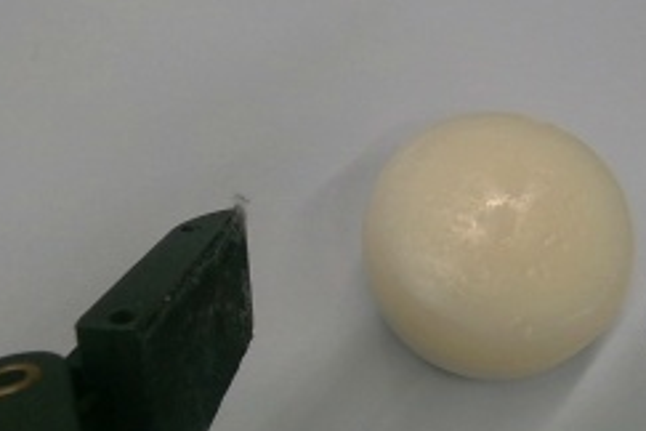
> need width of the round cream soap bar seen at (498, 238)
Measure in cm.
6.3 cm
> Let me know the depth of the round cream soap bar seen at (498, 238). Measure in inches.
5.2 in
